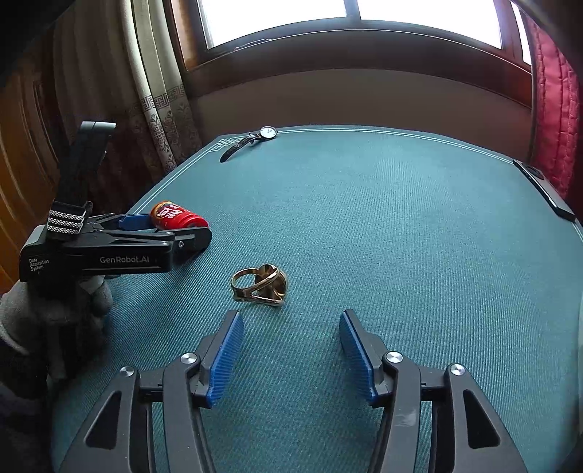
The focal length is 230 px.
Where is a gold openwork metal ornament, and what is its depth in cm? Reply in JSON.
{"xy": [268, 289], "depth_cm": 13.7}
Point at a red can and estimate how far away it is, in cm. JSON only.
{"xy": [167, 215], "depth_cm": 18.7}
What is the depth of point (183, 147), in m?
0.65
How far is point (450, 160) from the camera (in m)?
0.24
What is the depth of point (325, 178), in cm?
23.6
